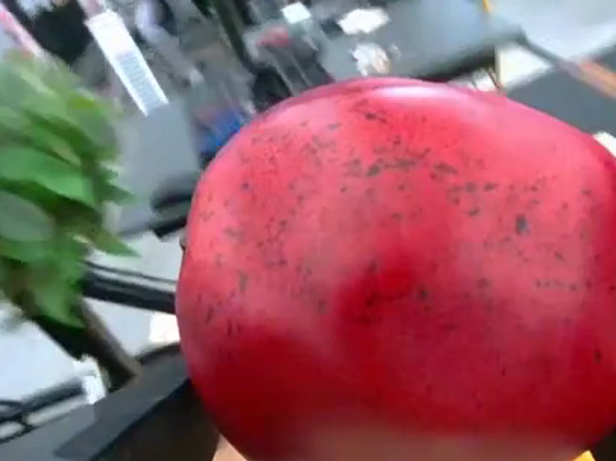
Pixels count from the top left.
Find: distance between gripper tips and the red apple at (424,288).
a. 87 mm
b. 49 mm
b. 49 mm
